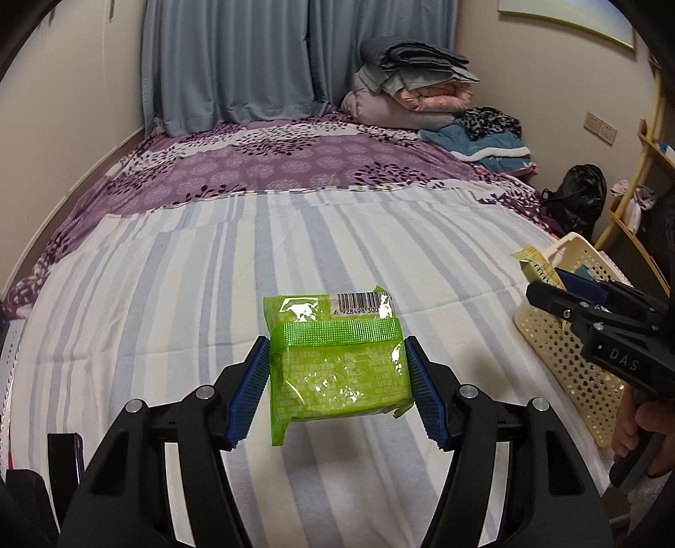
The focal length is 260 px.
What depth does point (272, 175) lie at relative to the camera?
0.709m

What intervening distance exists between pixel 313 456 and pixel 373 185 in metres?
0.682

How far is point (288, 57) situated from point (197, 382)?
1.435 m

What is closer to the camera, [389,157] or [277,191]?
[277,191]

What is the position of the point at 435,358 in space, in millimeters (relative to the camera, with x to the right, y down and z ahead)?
(105, 85, 248)

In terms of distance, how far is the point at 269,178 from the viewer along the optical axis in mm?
694

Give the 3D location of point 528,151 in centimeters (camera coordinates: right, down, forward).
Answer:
(98.4, -63.6, 92.7)

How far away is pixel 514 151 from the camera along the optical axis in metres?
0.935

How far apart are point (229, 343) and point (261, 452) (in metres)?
0.118

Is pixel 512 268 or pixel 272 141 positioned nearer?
pixel 512 268

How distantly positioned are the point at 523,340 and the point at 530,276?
0.530 ft

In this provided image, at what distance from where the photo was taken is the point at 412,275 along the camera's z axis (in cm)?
33.7

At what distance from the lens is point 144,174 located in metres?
0.731

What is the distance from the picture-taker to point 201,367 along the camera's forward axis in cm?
22.8

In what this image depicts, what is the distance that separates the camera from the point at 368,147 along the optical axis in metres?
0.946

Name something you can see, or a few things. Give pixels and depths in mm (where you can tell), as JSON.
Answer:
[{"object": "yellow pack", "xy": [530, 264], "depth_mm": 155}, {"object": "basket", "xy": [561, 350]}, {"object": "bed", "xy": [168, 295], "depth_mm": 293}, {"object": "green pack", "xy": [335, 362], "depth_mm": 101}, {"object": "purple floral cover", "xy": [294, 165], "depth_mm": 768}]

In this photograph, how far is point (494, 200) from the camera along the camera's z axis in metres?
0.741
